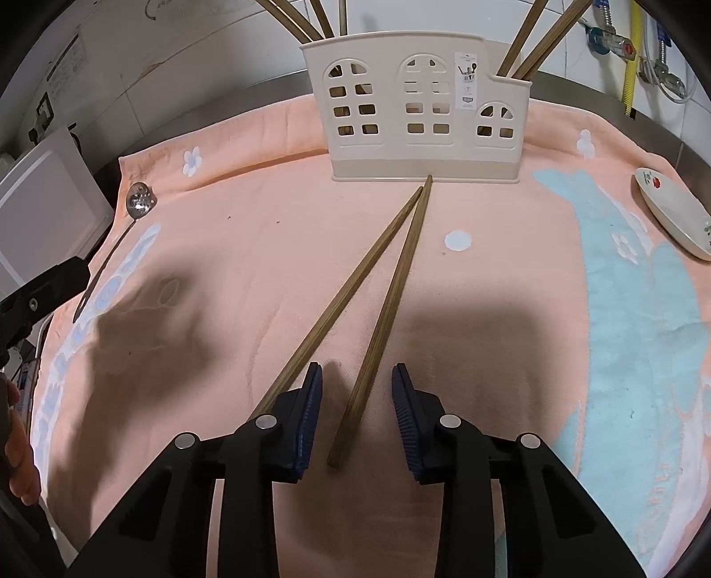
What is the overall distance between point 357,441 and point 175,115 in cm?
48.6

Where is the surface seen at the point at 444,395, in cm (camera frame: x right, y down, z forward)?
(4.2, 4.3, 11.8)

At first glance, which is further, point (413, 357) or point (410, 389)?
point (413, 357)

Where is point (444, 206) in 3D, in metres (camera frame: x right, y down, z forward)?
(0.073, -0.077, 0.204)

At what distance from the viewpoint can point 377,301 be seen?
157 millimetres

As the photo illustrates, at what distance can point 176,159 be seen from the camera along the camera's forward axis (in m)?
0.312

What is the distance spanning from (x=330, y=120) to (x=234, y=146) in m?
0.170

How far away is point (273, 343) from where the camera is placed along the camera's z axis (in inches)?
5.88

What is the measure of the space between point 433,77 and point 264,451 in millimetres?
247

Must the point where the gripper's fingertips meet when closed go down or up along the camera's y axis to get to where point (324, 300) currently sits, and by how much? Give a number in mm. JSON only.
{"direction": "up", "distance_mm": 38}

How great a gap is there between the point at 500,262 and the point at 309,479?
0.548 feet

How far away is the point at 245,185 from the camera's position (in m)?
0.289

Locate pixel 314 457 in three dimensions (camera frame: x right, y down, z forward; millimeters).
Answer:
(-18, 70, 109)

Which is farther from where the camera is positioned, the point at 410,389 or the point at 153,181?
the point at 153,181

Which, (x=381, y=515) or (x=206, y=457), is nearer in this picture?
(x=206, y=457)

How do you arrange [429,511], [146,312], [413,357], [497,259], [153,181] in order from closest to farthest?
[429,511] < [413,357] < [497,259] < [146,312] < [153,181]

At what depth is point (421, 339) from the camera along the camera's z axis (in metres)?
0.137

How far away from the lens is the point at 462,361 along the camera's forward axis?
126 mm

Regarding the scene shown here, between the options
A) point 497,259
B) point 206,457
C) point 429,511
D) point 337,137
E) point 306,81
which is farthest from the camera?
point 306,81

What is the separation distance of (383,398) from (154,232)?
0.343m

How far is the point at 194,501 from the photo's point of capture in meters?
0.048

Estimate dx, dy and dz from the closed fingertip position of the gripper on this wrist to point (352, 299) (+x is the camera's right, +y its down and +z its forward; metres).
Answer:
(-0.002, -0.038, 0.031)

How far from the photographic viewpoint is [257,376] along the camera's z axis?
0.138m

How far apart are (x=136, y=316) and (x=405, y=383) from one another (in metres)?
0.231

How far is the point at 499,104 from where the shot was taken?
15.9 cm

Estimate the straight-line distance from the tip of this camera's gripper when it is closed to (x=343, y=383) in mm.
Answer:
7

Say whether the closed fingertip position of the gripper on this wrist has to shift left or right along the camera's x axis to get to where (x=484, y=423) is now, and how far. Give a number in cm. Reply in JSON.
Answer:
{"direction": "right", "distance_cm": 5.8}
